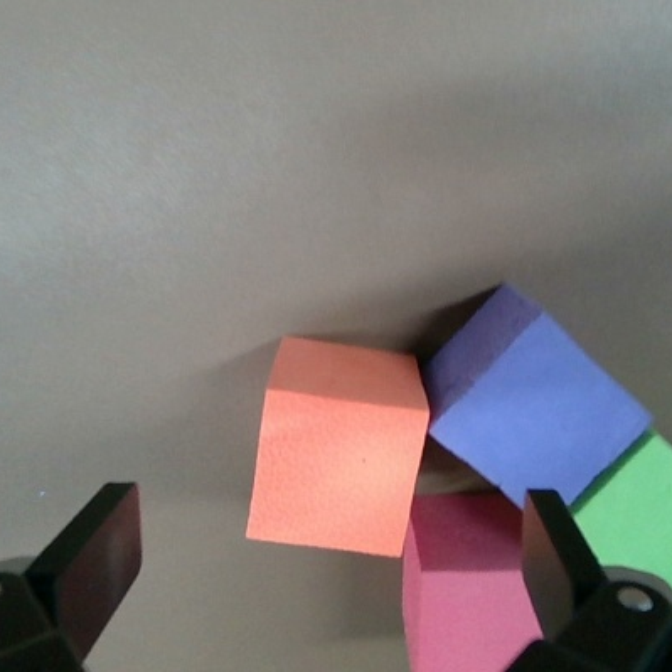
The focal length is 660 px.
Q1. To pick up the orange foam cube, how wide is it across?
A) 0.058 m
B) 0.222 m
C) 0.030 m
D) 0.114 m
A1. A) 0.058 m

Q2. Measure longest side of the orange foam cube.
A) 0.083 m
B) 0.156 m
C) 0.044 m
A2. A) 0.083 m

